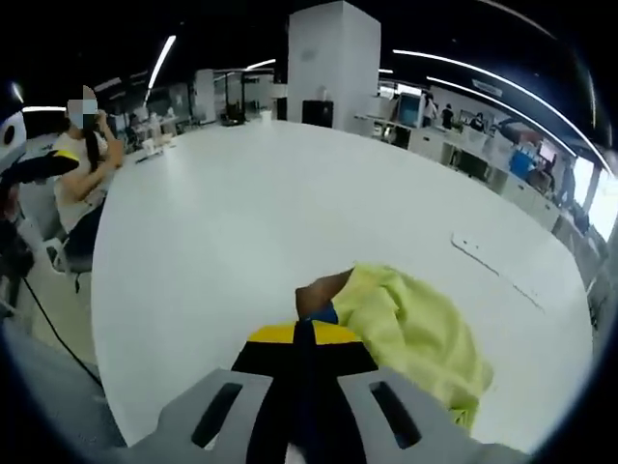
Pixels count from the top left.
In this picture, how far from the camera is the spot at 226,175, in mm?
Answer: I'd say 520mm.
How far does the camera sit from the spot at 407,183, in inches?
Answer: That's 20.6in.
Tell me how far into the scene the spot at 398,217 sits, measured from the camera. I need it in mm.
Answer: 379mm.
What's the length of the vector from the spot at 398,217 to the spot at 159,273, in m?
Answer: About 0.435m.
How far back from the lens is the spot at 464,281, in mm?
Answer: Roughly 247mm from the viewpoint.
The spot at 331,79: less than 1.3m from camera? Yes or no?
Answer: No.
